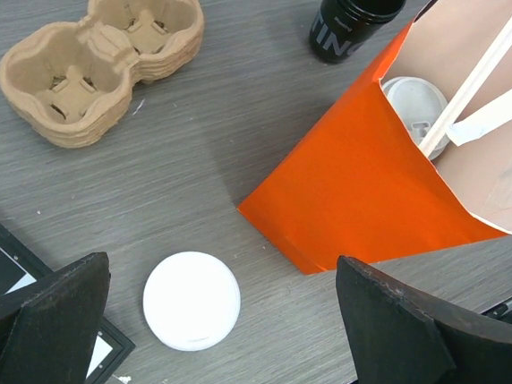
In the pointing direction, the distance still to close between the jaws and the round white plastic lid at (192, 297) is 9.4 centimetres.
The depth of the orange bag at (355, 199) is 26.8 centimetres.
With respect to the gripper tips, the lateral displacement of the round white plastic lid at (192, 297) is 3.1 centimetres left.
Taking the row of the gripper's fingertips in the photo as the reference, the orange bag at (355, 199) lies above it.
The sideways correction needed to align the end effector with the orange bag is 9.1 centimetres right.
